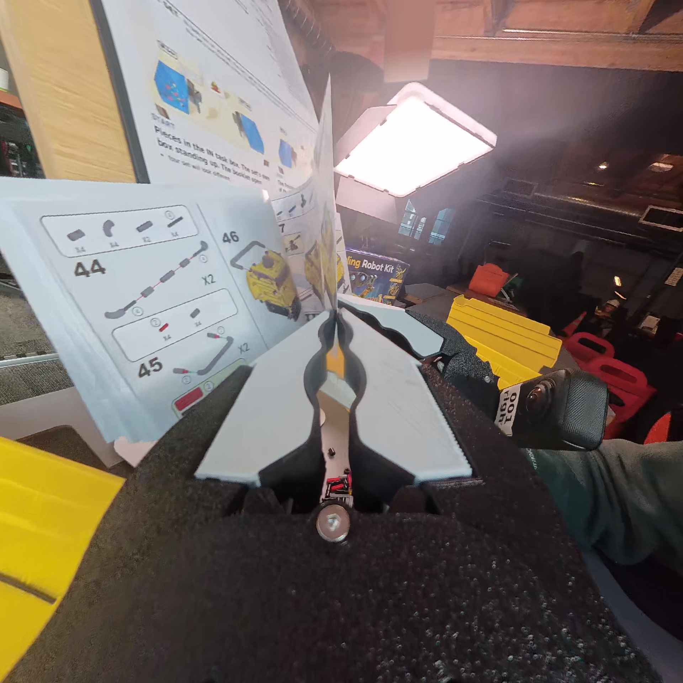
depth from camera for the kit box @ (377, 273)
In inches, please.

27.8 in.

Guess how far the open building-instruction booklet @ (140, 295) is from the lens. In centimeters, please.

15.5 cm.

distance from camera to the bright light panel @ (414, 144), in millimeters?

530 mm.

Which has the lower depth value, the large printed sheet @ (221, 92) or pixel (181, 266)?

Pixel (181, 266).

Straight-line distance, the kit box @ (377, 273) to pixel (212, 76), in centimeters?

52.3 cm.

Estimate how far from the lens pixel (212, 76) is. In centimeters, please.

21.9 cm.

